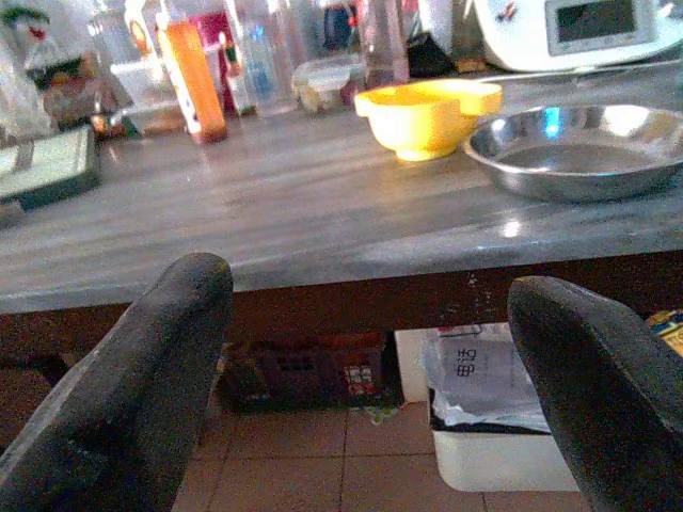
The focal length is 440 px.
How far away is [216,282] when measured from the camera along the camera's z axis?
0.090 meters

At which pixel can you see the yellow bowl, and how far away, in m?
[425,116], 0.365 m

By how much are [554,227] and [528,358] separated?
0.200m

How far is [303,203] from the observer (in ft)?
1.191

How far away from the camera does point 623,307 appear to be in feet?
0.252

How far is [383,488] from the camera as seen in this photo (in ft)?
2.882

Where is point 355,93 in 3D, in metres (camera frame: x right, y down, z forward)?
(0.017, -0.235, 0.634)

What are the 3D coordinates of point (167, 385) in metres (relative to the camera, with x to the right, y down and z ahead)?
(-0.027, 0.020, 0.067)

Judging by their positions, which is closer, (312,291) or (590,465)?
(590,465)

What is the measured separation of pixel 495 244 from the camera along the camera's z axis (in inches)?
10.51

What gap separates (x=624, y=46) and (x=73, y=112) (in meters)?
0.921

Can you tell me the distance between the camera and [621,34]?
550 millimetres

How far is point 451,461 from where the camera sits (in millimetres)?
814

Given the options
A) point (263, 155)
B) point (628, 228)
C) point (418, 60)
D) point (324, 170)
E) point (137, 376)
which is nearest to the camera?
point (137, 376)

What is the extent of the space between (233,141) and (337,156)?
0.636 feet

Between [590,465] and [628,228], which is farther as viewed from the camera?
[628,228]

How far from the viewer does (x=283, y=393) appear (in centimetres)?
106.3

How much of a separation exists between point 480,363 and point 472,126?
513 millimetres
